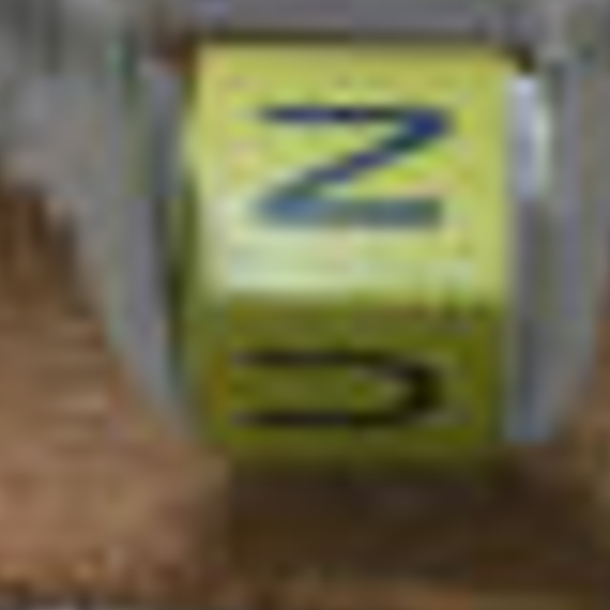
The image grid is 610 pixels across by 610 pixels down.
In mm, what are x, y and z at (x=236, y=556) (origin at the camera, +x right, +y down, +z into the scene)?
(-8, 28, 177)

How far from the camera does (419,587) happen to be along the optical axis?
0.565 ft

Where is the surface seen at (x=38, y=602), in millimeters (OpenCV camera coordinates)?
(-28, 32, 173)

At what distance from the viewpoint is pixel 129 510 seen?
7.21 inches

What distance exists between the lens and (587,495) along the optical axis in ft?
0.605

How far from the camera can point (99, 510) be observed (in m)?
0.183

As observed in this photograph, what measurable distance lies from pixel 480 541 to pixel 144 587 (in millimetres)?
37

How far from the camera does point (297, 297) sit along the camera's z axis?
0.167 metres

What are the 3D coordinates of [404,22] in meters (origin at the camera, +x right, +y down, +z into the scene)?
(0.026, -0.073, 0.414)

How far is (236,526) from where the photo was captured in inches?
7.15

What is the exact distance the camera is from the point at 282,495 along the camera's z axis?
0.614 feet

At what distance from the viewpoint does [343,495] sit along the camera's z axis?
0.616ft

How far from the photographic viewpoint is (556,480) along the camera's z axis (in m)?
0.188
